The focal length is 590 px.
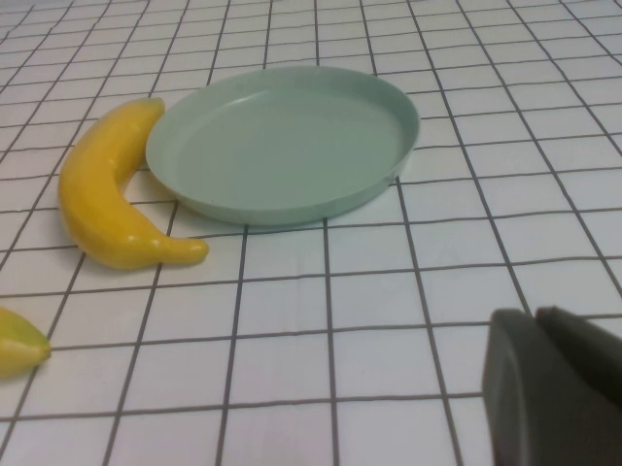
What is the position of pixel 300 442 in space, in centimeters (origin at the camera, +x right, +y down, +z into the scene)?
(-0.4, 8.3, 25.0)

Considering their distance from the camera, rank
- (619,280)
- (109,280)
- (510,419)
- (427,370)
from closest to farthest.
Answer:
(510,419) → (427,370) → (619,280) → (109,280)

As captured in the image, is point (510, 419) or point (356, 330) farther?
point (356, 330)

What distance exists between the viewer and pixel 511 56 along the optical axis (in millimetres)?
527

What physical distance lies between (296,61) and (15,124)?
0.258 m

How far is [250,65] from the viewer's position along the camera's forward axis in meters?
0.569

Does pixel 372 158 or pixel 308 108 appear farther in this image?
pixel 308 108

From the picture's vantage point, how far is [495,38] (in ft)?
1.849

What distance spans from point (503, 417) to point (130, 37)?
2.148 ft

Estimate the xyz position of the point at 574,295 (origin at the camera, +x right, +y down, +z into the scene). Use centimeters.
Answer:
(13.4, 2.5, 30.0)

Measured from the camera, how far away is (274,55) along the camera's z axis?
58.4 centimetres

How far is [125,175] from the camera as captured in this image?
39.7 centimetres

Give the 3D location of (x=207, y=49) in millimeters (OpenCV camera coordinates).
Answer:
(-105, -202, 610)

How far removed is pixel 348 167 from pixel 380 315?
13.5cm

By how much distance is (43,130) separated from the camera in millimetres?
500

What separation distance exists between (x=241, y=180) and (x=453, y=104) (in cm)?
18.7

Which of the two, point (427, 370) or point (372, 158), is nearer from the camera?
point (427, 370)

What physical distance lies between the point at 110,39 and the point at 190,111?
0.891 feet

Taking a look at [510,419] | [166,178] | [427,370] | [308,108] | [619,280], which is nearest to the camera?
[510,419]

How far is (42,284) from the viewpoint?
345 millimetres

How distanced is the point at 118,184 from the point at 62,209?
0.127ft

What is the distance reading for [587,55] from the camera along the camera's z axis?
514 millimetres

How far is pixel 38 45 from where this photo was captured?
668 millimetres
